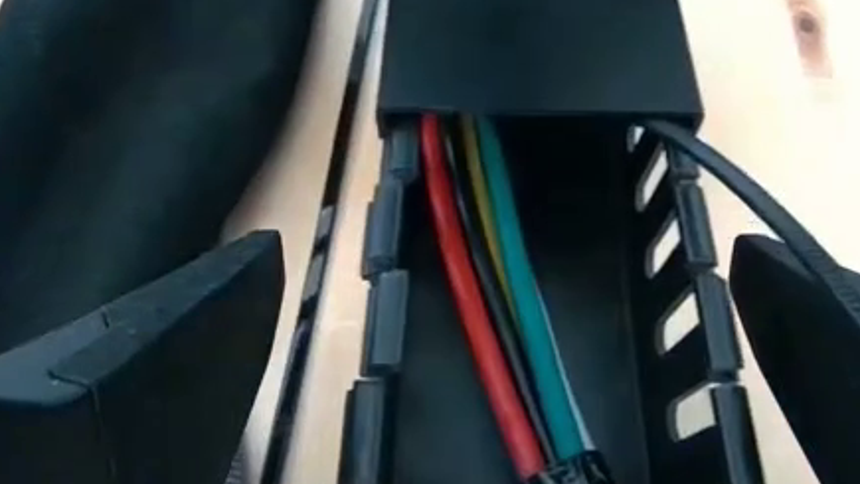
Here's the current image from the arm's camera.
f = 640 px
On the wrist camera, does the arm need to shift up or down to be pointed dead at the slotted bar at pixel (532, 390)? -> Down
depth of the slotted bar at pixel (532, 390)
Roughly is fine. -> 4 in
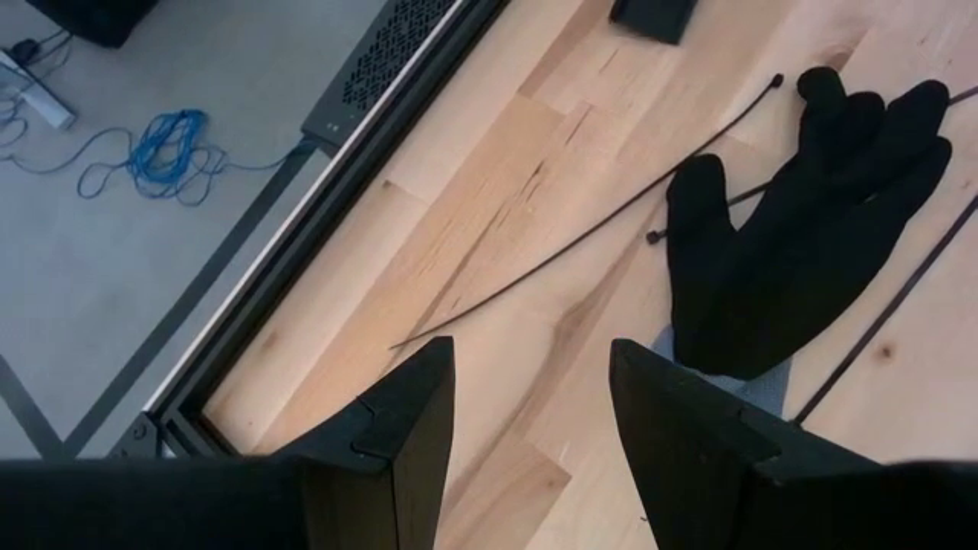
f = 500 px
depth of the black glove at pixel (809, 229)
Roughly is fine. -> 10 in
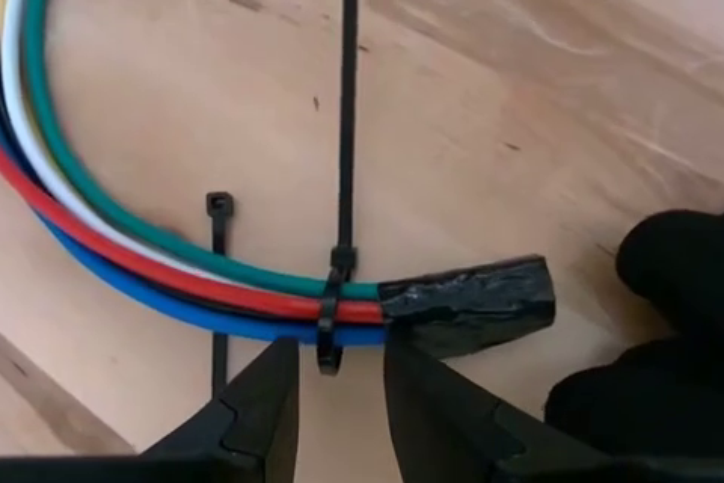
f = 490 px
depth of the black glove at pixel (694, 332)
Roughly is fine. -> 4 in
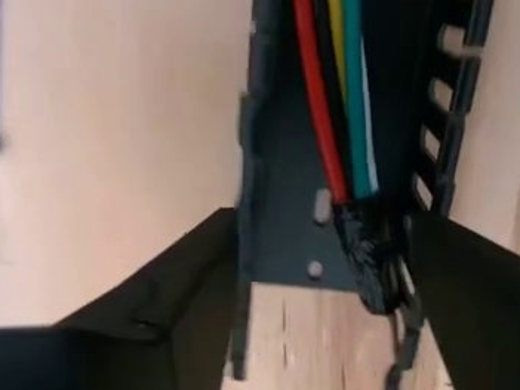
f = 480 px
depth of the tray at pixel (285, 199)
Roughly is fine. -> 6 in
